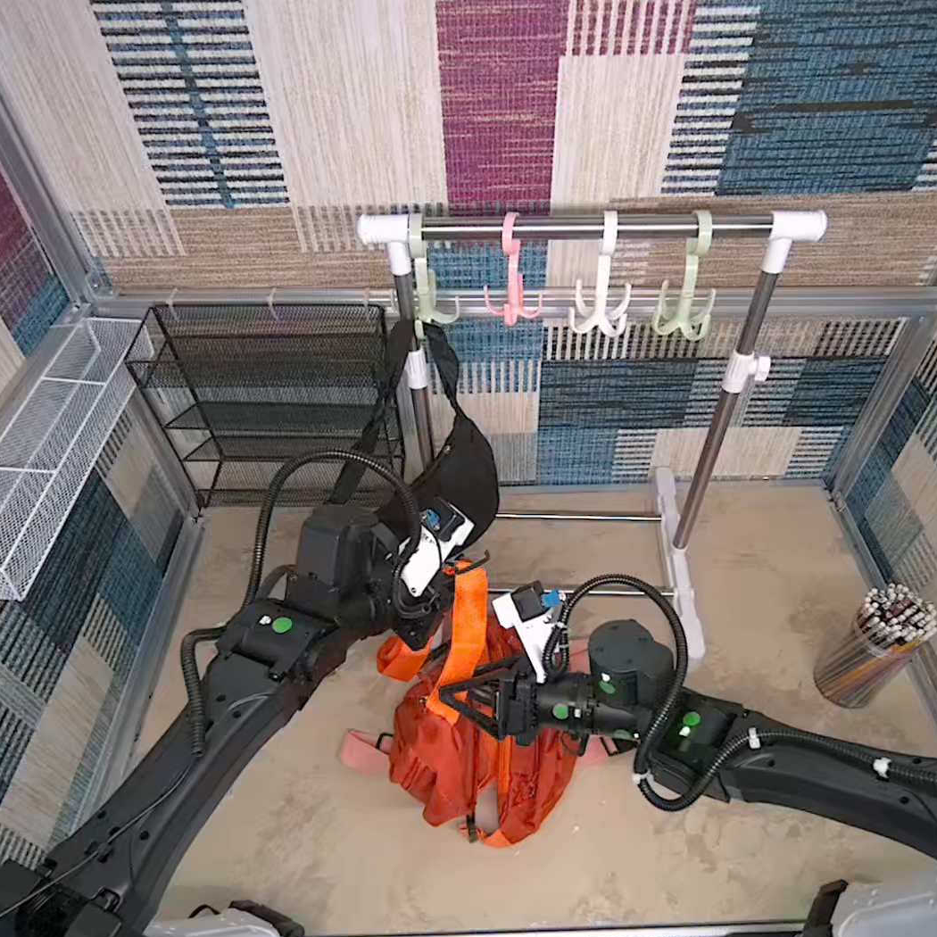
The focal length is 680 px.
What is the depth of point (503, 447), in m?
1.199
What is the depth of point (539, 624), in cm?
65.2
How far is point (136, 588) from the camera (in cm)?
108.5
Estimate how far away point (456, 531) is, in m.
0.655
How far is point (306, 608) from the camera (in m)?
0.576
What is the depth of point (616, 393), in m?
1.118
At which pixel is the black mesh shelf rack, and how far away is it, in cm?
(229, 392), 110.5 cm
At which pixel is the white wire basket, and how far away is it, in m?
(82, 375), 0.907 m
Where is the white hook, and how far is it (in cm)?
(616, 315), 77.9 cm
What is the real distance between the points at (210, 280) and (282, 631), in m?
0.651
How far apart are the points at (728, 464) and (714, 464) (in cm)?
33.6
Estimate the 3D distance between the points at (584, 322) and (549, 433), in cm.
41.2
